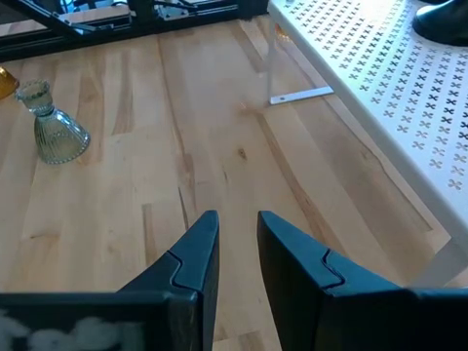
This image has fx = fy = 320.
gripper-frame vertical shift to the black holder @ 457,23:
up: 82 mm
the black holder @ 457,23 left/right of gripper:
right
